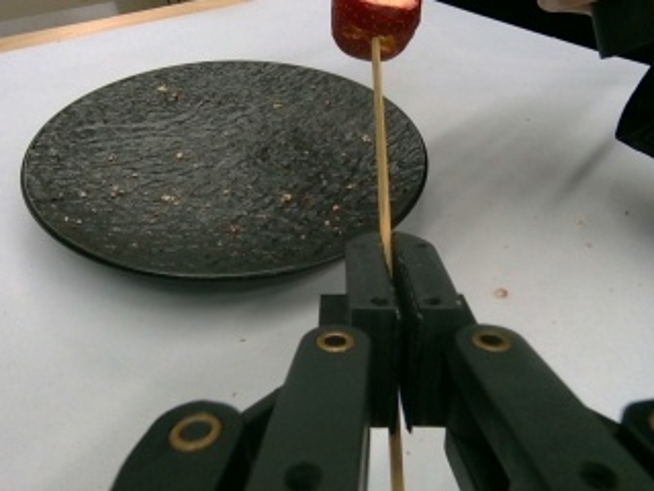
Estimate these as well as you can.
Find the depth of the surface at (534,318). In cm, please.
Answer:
~19.5cm
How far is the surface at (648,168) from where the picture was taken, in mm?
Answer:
~289mm
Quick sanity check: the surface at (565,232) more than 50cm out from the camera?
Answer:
No
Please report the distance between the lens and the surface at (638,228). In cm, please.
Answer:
~24.3cm
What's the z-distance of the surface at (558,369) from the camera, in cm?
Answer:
~17.6cm
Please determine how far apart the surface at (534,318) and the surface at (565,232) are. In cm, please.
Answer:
~6.9cm
